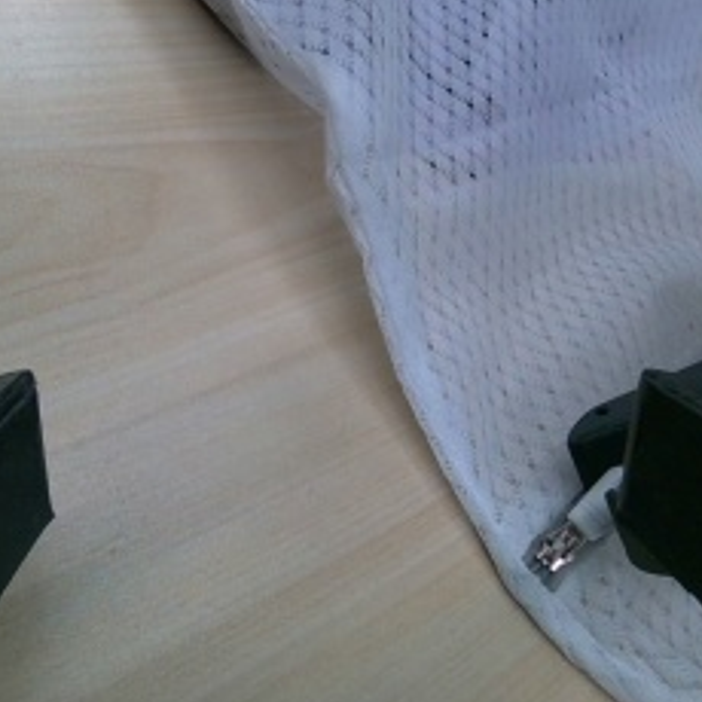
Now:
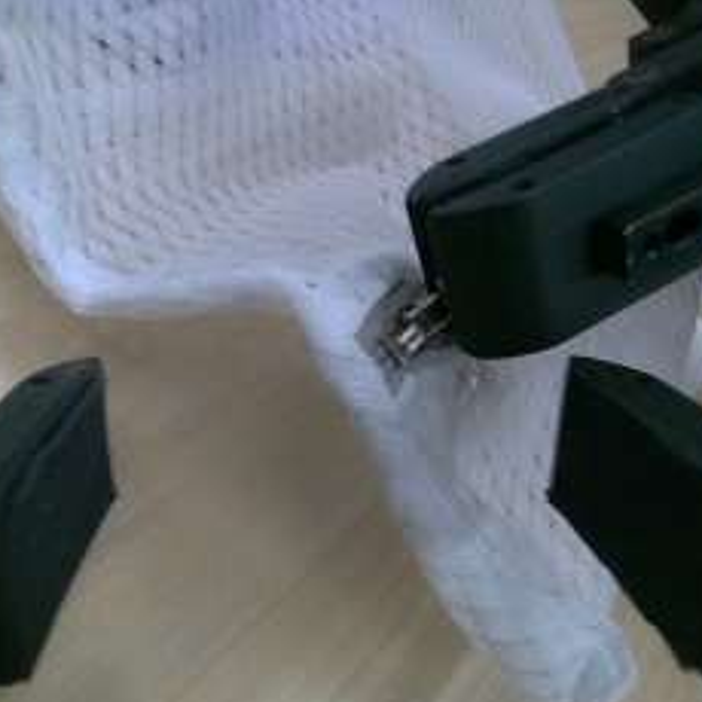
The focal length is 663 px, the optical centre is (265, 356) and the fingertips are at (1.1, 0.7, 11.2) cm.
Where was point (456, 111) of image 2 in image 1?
out of view
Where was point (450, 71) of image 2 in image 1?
out of view
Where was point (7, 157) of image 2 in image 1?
[380, 255]
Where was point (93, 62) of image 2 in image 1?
[426, 179]
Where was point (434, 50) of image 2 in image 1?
[698, 154]
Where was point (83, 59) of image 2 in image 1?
[419, 177]
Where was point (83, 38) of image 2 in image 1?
[419, 160]
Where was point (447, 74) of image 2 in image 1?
out of view
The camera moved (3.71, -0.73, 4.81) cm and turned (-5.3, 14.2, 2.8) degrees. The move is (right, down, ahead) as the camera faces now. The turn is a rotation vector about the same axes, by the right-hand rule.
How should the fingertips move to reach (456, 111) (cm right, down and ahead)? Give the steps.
Same point in image 1: out of view, so can't triangulate
Depth by eye ≈ 22.2 cm
Right of the camera = (x − centre x) × depth ÷ focal length = (456 − 265) × 22.2 ÷ 663 = 6.4 cm
Down from the camera = (y − centre y) × depth ÷ focal length = (111 − 356) × 22.2 ÷ 663 = -8.2 cm
From the fingertips = (right, down, depth) − fingertips = (6.4, -8.2, 22.2) − (1.1, 0.7, 11.2) = (5.3, -8.9, 11.0) cm
Is that point where the fingertips would close? no
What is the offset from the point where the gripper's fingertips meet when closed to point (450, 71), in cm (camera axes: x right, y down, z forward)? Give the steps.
Same point in image 1: out of view, so can't triangulate
Depth by eye ≈ 23.0 cm
Right of the camera = (x − centre x) × depth ÷ focal length = (450 − 265) × 23.0 ÷ 663 = 6.4 cm
Down from the camera = (y − centre y) × depth ÷ focal length = (71 − 356) × 23.0 ÷ 663 = -9.9 cm
From the fingertips = (right, down, depth) − fingertips = (6.4, -9.9, 23.0) − (1.1, 0.7, 11.2) = (5.3, -10.6, 11.8) cm
Is that point where the fingertips would close? no
